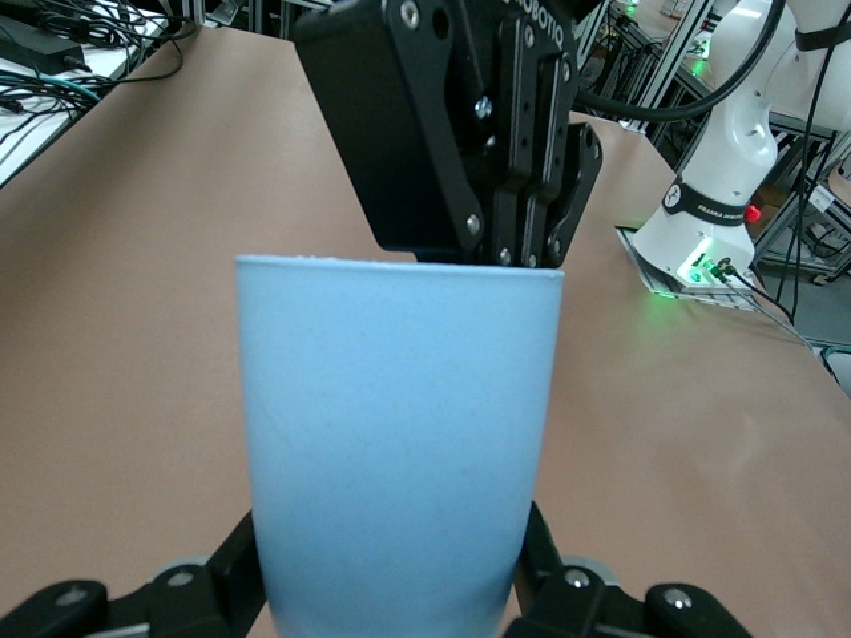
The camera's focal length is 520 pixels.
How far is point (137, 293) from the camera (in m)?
0.58
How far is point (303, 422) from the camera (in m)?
0.10
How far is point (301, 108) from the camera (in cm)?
101.1
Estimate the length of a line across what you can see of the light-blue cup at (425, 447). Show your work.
Real size: about 6.8 cm
Opposite edges: (247, 447), (539, 447)
Apparent size = 539 - 247 = 292 px
